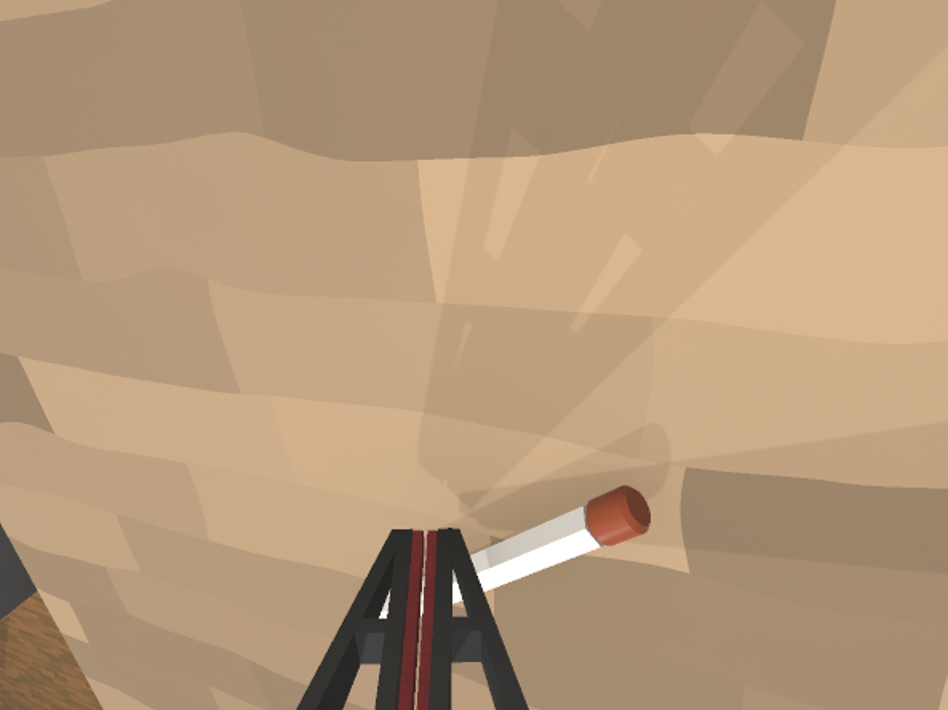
Distance the end effector must still advance to come level with the surface at (13,139)? A rough figure will do.
Answer:
4 cm.
Distance the end effector must still advance to come level with the surface at (413,218)? A rough figure will do.
Answer:
1 cm.
Distance of the pencil from the lens? A rough figure will do.
Answer:
12 cm.
Give the horizontal offset in the image from the fingertips to the surface at (13,139). A rough figure will do.
Answer:
8 cm to the left.
Left or right of the claw is the pencil?
Answer:
Right.
